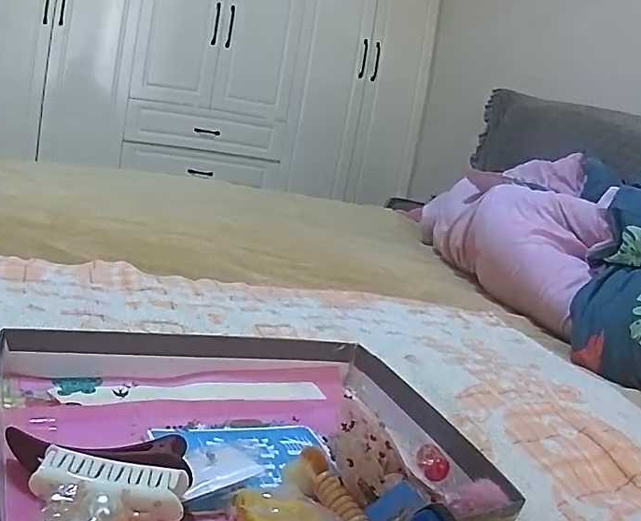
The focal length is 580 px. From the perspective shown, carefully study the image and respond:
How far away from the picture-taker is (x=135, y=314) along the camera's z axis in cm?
53.5

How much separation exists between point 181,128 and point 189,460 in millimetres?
2568

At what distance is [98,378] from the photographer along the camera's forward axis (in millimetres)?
395

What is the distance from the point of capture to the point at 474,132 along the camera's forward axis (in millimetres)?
2785

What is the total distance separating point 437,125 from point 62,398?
9.682 feet

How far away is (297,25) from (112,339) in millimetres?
2690

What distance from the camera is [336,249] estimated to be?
1142mm

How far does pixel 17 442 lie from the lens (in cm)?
26.7

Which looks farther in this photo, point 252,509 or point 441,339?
point 441,339

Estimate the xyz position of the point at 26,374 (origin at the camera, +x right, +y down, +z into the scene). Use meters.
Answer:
(-0.209, 0.079, 0.367)

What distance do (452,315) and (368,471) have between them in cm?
54.9

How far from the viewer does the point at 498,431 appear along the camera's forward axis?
19.19 inches

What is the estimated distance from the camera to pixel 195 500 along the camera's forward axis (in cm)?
28.1

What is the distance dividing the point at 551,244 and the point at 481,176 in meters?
0.320

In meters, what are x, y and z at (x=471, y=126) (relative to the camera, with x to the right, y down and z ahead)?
(0.785, -0.682, 2.804)

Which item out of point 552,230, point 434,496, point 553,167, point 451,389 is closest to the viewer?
point 434,496

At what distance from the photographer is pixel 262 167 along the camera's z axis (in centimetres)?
289.8

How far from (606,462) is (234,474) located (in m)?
0.382

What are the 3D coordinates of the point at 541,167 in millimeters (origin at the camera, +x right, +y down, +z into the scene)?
(731, -316, 1769)

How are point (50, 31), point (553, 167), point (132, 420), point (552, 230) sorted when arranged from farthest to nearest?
point (50, 31) > point (553, 167) > point (552, 230) > point (132, 420)

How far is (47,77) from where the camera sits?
2.370m

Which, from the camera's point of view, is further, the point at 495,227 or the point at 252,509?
the point at 495,227

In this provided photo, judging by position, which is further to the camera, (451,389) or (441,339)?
(441,339)
